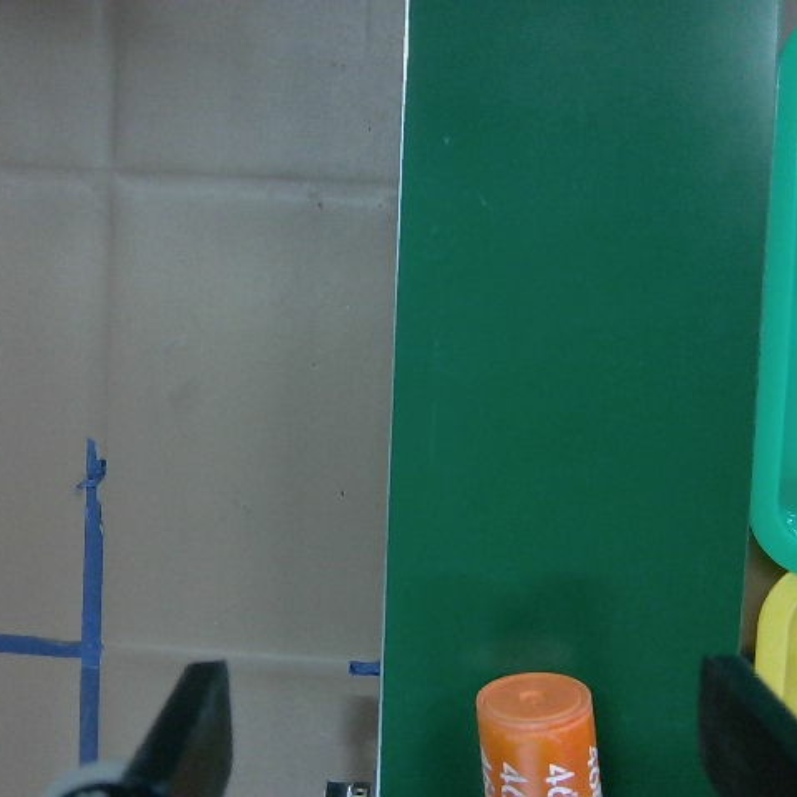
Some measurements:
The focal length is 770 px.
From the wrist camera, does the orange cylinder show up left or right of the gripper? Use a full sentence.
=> To center on the orange cylinder, the arm must translate right.
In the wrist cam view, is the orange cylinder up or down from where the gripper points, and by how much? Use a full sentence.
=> From the hand camera's perspective, the orange cylinder is offset from the gripper centerline by 7.0 centimeters down.
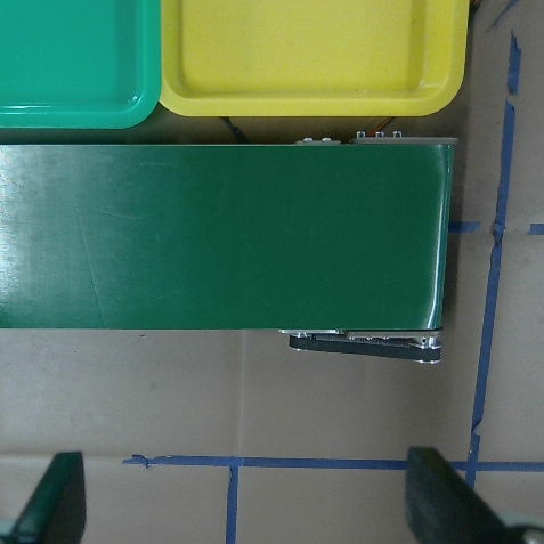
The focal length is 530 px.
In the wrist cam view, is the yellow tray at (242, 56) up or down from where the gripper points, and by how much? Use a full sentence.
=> From the hand camera's perspective, the yellow tray is offset from the gripper centerline by 21.7 centimeters up.
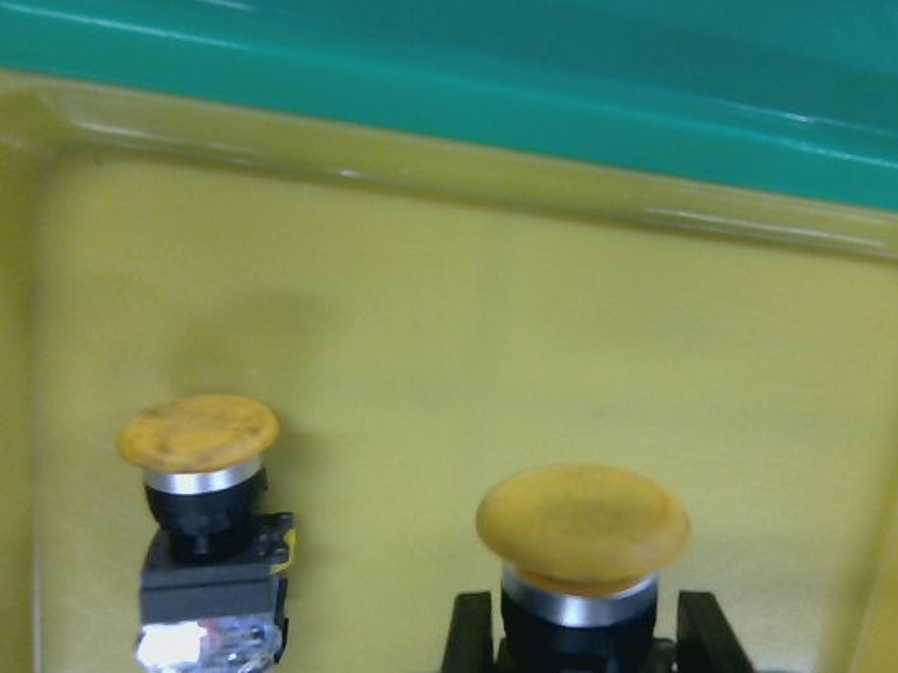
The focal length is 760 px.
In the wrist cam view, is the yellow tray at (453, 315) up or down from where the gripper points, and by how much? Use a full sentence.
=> From the hand camera's perspective, the yellow tray is offset from the gripper centerline by 6.7 centimeters up.
